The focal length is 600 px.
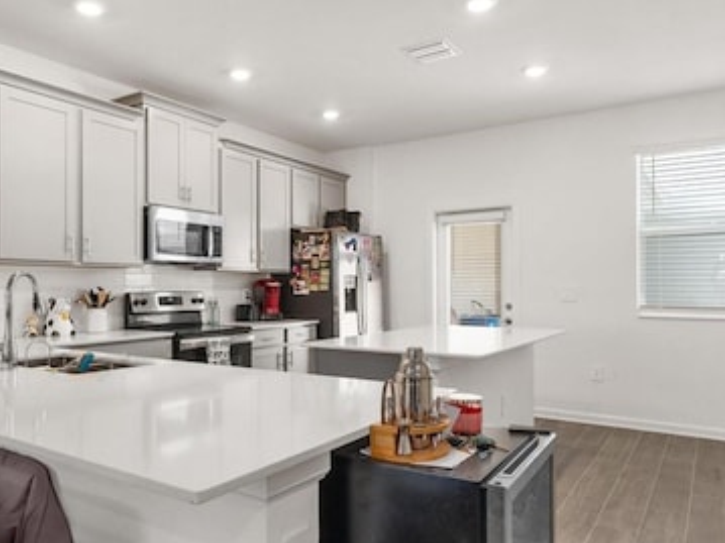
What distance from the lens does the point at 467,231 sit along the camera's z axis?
614 centimetres

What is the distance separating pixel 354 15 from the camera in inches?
133

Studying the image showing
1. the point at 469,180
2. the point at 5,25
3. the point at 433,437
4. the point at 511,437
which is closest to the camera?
the point at 433,437

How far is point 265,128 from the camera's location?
5.71m

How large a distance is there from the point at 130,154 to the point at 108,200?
0.39 metres

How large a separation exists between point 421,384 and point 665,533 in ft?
7.84

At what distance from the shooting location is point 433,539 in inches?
47.4

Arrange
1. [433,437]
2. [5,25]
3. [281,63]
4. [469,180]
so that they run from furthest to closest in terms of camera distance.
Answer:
[469,180]
[281,63]
[5,25]
[433,437]

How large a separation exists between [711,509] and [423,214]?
12.0 ft

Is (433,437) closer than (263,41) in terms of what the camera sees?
Yes

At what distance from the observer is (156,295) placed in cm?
441

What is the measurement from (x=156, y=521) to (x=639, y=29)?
379 cm

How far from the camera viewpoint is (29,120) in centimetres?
340

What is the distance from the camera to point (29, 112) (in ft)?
11.1

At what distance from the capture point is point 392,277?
6.44 m

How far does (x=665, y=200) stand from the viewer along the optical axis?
5243 millimetres

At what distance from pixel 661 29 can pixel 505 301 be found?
2755 mm

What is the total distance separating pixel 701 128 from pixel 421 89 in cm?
227

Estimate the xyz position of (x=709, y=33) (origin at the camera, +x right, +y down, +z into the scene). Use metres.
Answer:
(2.06, -1.43, 3.86)

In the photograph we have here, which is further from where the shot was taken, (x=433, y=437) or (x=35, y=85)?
(x=35, y=85)

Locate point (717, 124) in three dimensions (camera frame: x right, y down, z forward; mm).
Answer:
(2748, -1150, 5012)

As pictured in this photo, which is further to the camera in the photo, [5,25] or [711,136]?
[711,136]

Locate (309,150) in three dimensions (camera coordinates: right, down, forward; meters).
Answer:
(-0.60, -1.33, 6.61)
